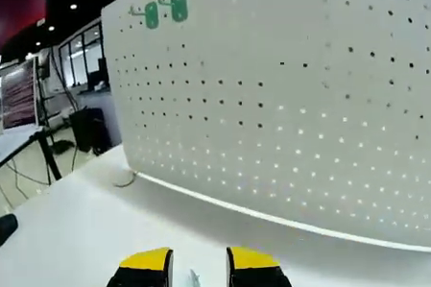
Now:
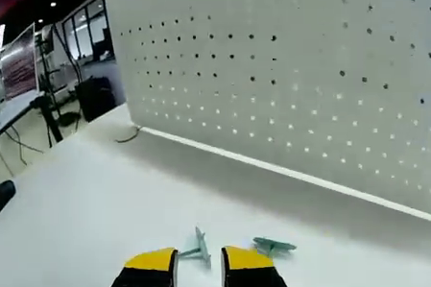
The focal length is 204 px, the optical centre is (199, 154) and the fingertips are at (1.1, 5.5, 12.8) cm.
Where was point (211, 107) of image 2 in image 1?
[202, 148]
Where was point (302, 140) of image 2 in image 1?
[287, 177]
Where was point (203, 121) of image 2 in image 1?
[194, 160]
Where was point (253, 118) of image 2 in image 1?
[241, 158]
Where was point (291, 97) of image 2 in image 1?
[276, 138]
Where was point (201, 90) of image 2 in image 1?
[193, 137]
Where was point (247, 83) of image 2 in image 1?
[235, 127]
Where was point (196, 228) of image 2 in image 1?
[191, 271]
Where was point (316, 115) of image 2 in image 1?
[300, 154]
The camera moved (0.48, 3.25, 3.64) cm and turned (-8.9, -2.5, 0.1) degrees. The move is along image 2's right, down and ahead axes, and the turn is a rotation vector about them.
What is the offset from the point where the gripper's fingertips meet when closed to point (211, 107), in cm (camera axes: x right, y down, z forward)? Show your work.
In image 1: (202, 148)
Lens distortion: small
Corrected for the turn = (202, 148) rotated by (8.9, 2.5, -0.1) degrees = (211, 116)
Disparity in y = 116 - 107 = 9 px, too small to triangulate
Estimated depth ~ 28.2 cm
Right of the camera = (x - centre x) * depth / focal length = (211 - 199) * 28.2 / 204 = 1.7 cm
Down from the camera = (y - centre y) * depth / focal length = (107 - 154) * 28.2 / 204 = -6.5 cm
Offset = (right, down, depth) - fingertips = (1.7, -6.5, 28.2) - (1.1, 5.5, 12.8) = (0.6, -12.0, 15.4) cm
Would the fingertips close on that exact spot? no
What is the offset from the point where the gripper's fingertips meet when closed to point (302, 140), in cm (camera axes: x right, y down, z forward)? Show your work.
In image 1: (287, 177)
Lens distortion: too large to triangulate
Estimated depth ~ 22.7 cm
Right of the camera ~ 12.7 cm
Down from the camera ~ -1.7 cm
Offset = (right, down, depth) - fingertips = (12.7, -1.7, 22.7) - (1.1, 5.5, 12.8) = (11.6, -7.2, 9.9) cm
Would the fingertips close on that exact spot? no
